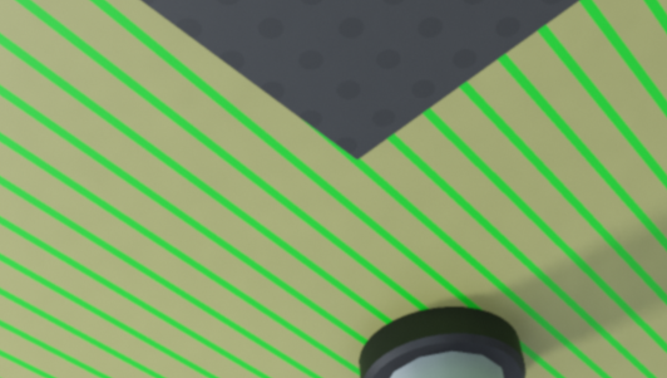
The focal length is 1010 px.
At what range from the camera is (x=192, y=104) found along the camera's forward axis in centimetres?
41.6

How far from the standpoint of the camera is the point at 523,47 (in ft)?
1.33

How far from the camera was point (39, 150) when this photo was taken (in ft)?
1.41

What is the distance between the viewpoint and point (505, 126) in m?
0.43

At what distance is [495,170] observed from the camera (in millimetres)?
453

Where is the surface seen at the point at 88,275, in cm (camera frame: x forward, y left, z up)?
(48.7, 11.6, -4.1)

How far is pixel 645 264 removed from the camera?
0.51 m

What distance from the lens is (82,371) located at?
541 millimetres

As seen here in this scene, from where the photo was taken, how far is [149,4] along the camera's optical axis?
1.247ft

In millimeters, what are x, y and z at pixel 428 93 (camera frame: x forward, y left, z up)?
(418, -39, 39)

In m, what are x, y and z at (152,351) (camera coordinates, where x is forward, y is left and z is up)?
(0.533, 0.094, -0.085)

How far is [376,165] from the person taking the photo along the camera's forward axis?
0.45 m
